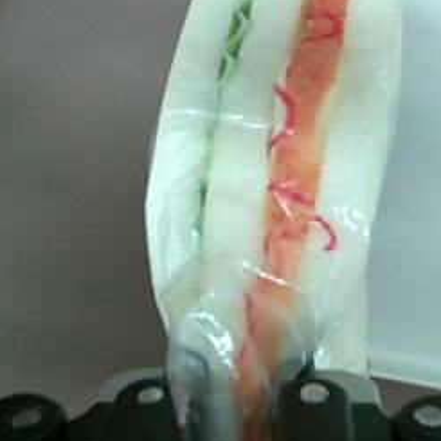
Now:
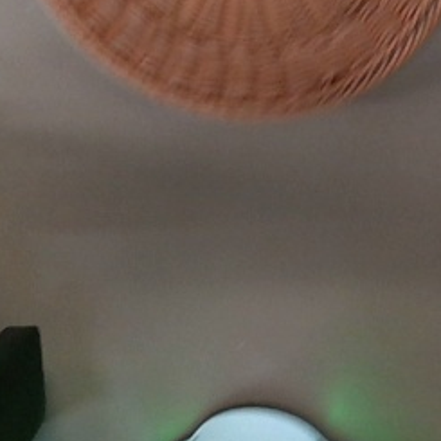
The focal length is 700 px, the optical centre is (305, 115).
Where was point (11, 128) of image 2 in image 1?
out of view
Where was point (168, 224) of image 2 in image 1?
out of view
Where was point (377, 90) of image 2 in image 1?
out of view
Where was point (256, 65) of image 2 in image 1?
out of view
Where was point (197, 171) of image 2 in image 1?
out of view
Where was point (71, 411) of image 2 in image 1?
out of view
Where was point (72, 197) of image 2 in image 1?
out of view
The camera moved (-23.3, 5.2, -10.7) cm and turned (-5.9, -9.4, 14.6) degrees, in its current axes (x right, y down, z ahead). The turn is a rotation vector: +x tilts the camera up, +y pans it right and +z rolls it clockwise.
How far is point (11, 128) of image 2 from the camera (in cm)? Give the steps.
Same point in image 1: out of view, so can't triangulate
Estimated depth: about 57.3 cm
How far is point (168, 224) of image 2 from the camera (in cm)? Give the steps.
Same point in image 1: out of view, so can't triangulate
Estimated depth: about 60.2 cm
